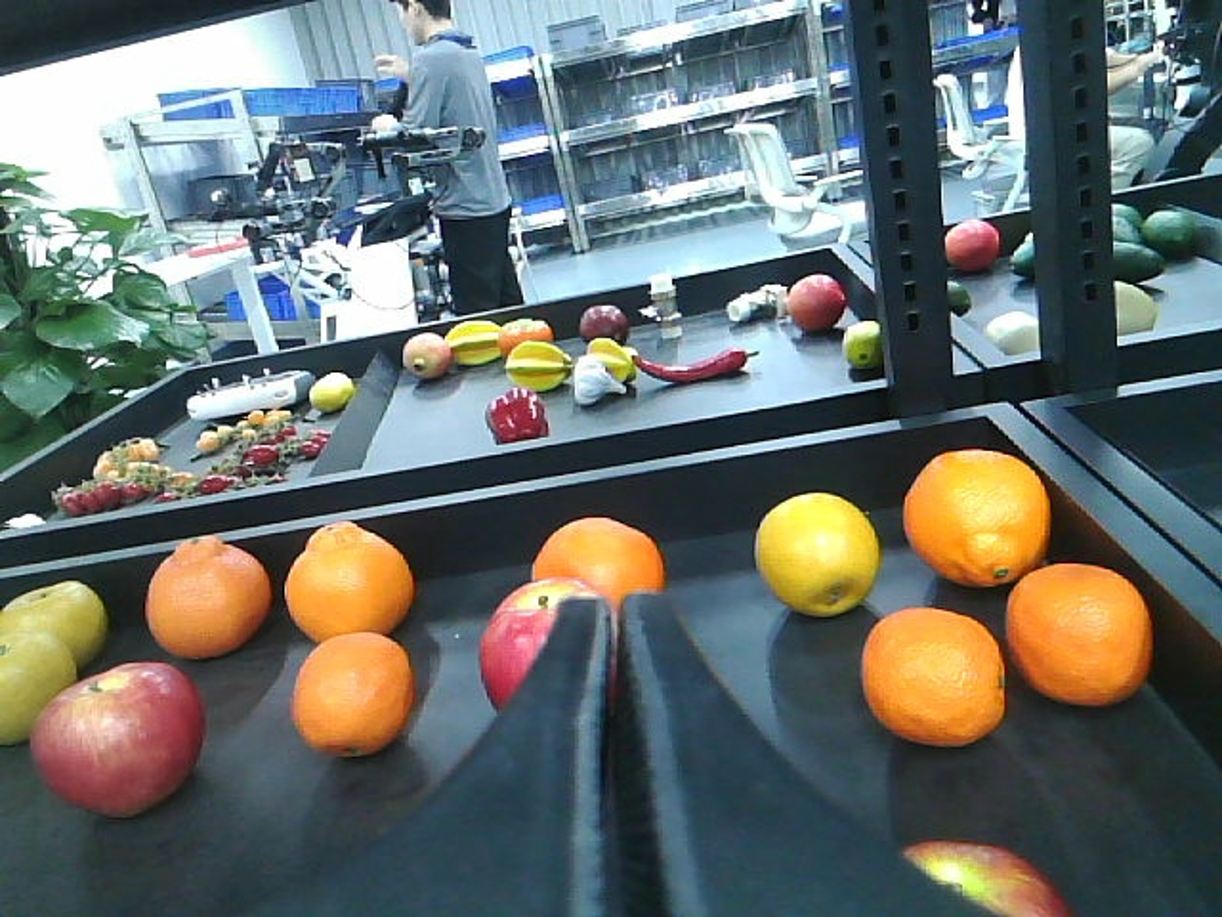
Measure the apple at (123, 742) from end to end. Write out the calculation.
Physical size ≈ 9.0 cm
Opposite edges: (91, 677), (153, 802)
Size in pixels = √((153 − 91)² + (802 − 677)²) = 140 px
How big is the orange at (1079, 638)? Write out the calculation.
Physical size ≈ 7.4 cm
Opposite edges: (1079, 564), (1079, 703)
Size in pixels = 703 − 564 = 139 px
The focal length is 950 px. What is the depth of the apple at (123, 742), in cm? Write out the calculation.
Depth = focal length × physical size / size in pixels = 950 × 9.0 / 140 = 61.1 cm
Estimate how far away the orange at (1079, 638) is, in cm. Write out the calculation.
Depth = focal length × physical size / size in pixels = 950 × 7.4 / 139 = 50.6 cm
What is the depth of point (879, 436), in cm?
78.3
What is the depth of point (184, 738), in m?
0.627
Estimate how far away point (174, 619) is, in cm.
78.8
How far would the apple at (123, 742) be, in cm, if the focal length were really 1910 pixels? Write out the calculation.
Depth = focal length × physical size / size in pixels = 1910 × 9.0 / 140 = 122.8 cm
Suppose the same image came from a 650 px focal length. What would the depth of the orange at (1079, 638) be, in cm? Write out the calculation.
Depth = focal length × physical size / size in pixels = 650 × 7.4 / 139 = 34.6 cm
